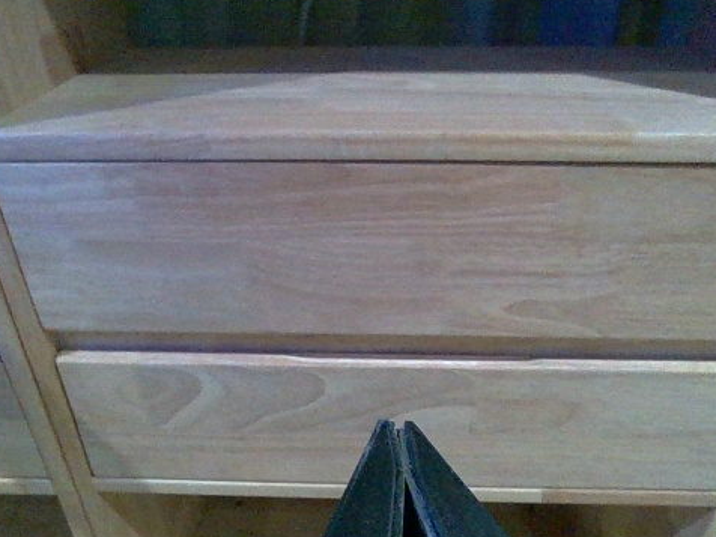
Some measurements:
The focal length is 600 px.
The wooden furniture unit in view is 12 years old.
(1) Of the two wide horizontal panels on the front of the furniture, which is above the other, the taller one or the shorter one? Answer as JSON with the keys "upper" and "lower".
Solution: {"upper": "taller panel", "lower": "shorter panel"}
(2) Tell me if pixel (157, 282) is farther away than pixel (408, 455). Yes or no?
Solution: yes
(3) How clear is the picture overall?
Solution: The picture is somewhat grainy and soft, with fine detail a little blurred.
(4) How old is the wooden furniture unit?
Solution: The wooden furniture unit is 12 years old.
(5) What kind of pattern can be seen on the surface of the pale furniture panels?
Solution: The panels show a natural wood grain with wavy, curving lines.
